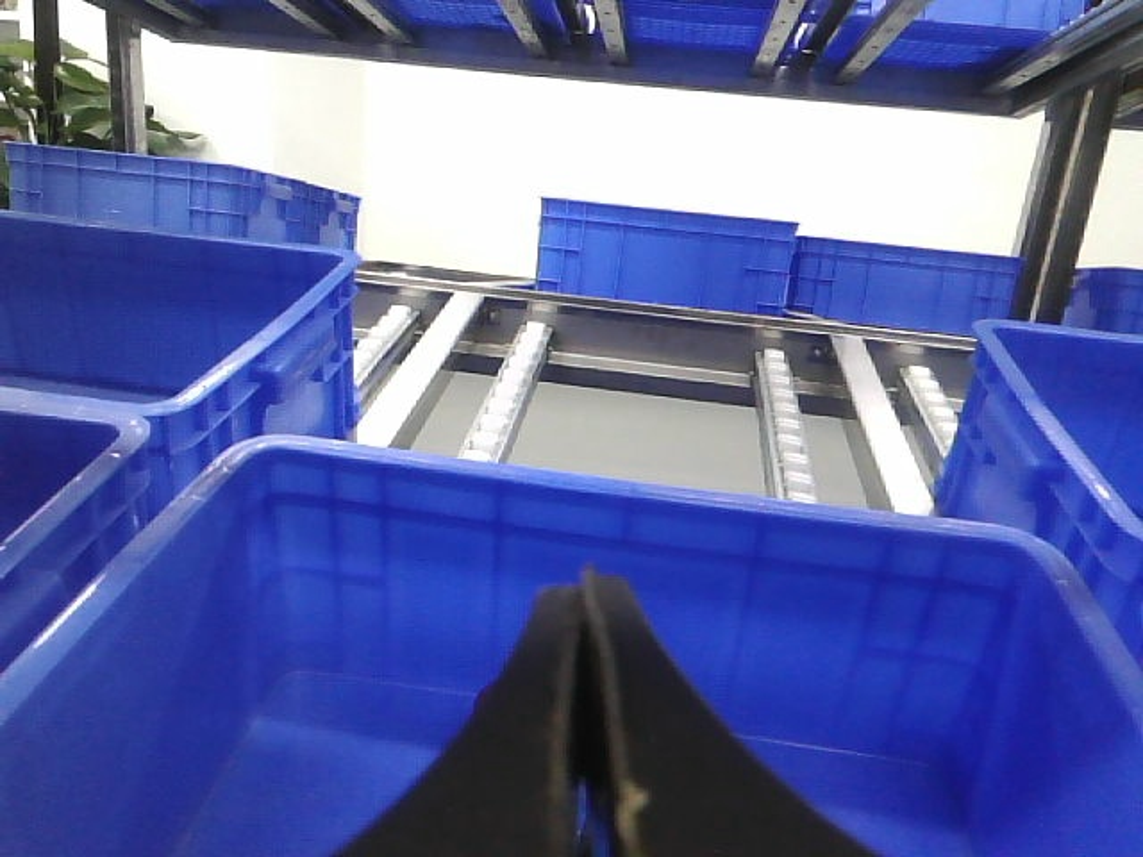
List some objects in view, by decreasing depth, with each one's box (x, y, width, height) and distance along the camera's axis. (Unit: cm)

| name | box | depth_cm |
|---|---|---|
| blue plastic bin | [1063, 268, 80, 66] | 182.9 |
| blue plastic bin | [789, 237, 231, 97] | 178.7 |
| blue plastic bin | [5, 143, 356, 105] | 154.4 |
| blue plastic bin | [538, 198, 259, 116] | 149.0 |
| metal roller conveyor rack | [355, 266, 618, 248] | 107.2 |
| blue plastic bin | [0, 214, 357, 298] | 82.7 |
| blue plastic bin | [938, 321, 205, 341] | 56.2 |
| blue plastic bin | [0, 439, 1143, 418] | 53.0 |
| blue plastic bin | [0, 389, 148, 282] | 50.1 |

